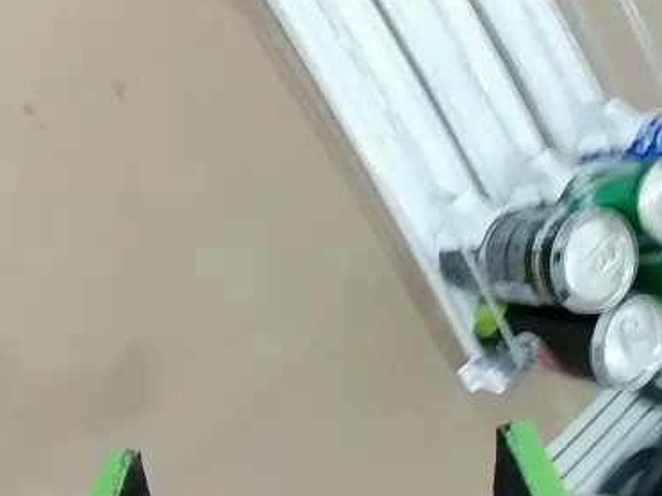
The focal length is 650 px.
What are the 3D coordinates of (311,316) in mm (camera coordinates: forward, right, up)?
(428, -13, -46)

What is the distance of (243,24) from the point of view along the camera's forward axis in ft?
1.336

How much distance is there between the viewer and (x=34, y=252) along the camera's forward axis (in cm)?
36.5

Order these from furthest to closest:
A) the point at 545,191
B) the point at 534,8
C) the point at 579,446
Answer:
the point at 579,446 > the point at 534,8 > the point at 545,191

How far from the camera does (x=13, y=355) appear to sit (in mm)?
360

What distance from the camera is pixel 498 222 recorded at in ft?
1.264

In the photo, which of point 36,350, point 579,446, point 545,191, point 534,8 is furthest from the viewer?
point 579,446

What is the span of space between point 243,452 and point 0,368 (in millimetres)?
167

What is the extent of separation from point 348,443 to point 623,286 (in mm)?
217

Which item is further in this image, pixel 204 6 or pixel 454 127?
pixel 454 127

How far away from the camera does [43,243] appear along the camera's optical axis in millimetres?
367

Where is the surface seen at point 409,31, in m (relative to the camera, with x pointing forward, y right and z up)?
(0.441, 0.056, 0.155)

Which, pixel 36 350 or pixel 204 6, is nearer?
pixel 36 350

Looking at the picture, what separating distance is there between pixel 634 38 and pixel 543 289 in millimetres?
329

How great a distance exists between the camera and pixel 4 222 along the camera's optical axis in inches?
14.10

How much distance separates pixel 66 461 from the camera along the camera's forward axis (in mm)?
370

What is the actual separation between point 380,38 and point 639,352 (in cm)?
26.8

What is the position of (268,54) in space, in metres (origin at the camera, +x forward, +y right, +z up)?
(0.414, -0.041, 0.128)

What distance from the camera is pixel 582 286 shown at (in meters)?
0.326

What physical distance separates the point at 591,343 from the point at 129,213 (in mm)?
284

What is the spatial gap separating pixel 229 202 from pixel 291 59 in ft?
0.343

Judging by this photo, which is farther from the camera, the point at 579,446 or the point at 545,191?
the point at 579,446

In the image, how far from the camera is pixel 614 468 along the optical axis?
72.8 cm
